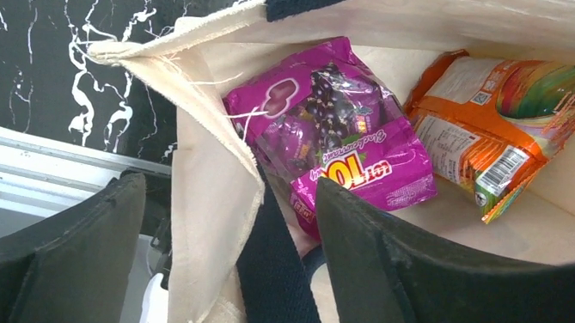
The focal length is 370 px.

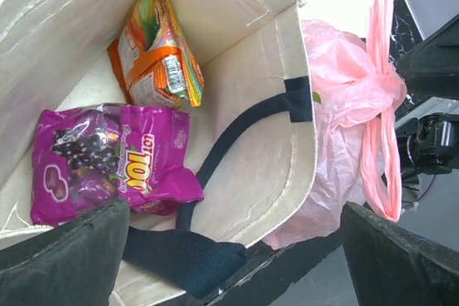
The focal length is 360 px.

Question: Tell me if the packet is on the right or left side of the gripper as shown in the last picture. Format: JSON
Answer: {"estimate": "left"}

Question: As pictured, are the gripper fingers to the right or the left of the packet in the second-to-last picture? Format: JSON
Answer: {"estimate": "left"}

